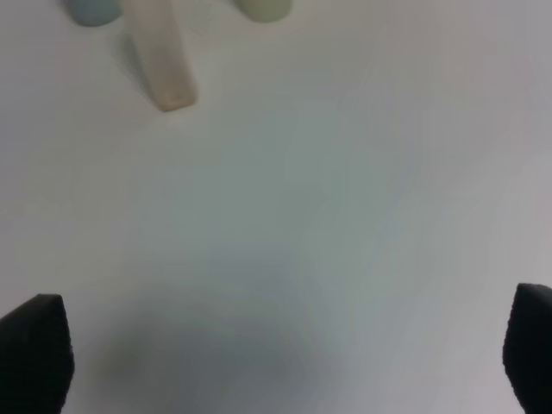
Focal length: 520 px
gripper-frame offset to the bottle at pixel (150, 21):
left by 3.8in / up by 2.2in / forward by 12.8in
